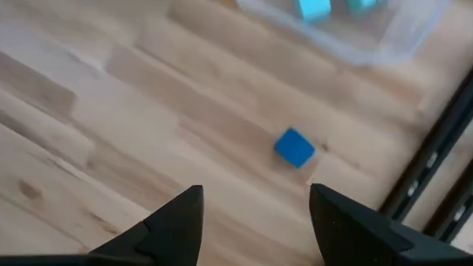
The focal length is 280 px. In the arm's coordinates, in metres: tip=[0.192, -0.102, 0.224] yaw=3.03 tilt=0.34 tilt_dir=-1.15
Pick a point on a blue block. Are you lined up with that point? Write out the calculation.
Blue block: at (294, 147)
Where the gripper would land: (276, 149)
Error right in the picture ≈ 0.021 m
Error up in the picture ≈ 0.003 m
Picture right, in the arm's axes = (cos(yaw), sin(yaw)) = (cos(3.03), sin(3.03)) = (-0.994, 0.111)
Picture up, in the arm's axes = (-sin(yaw), cos(yaw)) = (-0.111, -0.994)
Move = error right * picture right + error up * picture up = 0.021 * (-0.994, 0.111) + 0.003 * (-0.111, -0.994) = (-0.021, -0.001) m
New position = tip + move = (0.192, -0.102) + (-0.021, -0.001) = (0.171, -0.103) m
Length of the move = sqrt((-0.021)^2 + (-0.001)^2) = 0.021 m
Lined up (within 0.02 m)? 0.021 >= 0.02, so no
